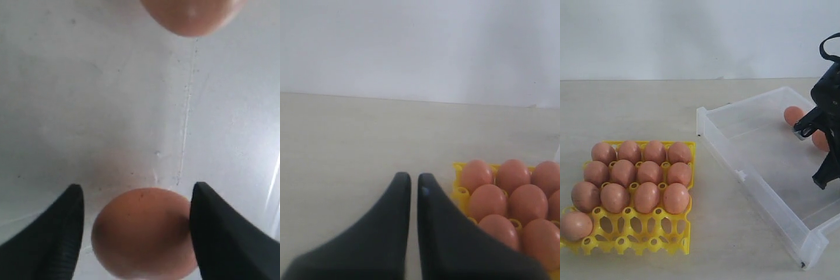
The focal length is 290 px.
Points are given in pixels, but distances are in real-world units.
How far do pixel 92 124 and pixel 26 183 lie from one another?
0.124 feet

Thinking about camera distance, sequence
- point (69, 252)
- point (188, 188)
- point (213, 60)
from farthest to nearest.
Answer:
point (188, 188) → point (213, 60) → point (69, 252)

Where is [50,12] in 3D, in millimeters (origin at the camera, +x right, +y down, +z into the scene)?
(-31, -45, 100)

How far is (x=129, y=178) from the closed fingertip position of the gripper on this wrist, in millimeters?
32

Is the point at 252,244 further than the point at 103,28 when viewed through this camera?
No

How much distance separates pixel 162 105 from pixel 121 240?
0.065 metres

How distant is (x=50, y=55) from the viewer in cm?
10.6

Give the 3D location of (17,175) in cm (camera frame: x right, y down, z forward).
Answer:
(-5.1, 1.5, 12.2)

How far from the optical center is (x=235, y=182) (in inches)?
7.84

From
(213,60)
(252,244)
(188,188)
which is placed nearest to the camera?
(252,244)

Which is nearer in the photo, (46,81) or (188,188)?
(46,81)

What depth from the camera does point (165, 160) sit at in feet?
0.519

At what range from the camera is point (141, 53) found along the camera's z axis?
12.3 cm

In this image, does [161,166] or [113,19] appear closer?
[113,19]

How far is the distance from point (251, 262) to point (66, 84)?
0.288ft

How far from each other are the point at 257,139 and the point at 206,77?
0.221 feet

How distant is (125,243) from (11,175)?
0.180 ft

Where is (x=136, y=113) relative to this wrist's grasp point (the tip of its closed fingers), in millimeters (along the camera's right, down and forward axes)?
(-1, -40, 14)

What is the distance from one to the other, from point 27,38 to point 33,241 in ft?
0.221

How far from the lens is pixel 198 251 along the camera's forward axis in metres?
0.111

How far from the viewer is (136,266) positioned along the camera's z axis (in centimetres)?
11.0

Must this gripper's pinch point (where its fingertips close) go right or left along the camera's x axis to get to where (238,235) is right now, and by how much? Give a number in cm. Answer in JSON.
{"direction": "right", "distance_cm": 2.8}

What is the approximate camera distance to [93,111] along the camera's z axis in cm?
12.5

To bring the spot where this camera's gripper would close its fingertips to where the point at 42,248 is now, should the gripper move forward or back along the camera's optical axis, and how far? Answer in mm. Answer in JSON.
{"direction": "back", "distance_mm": 48}

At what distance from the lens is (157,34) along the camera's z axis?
12.2cm

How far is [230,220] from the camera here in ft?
0.293

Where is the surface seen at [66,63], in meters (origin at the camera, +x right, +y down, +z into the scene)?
(-0.029, -0.029, 0.110)
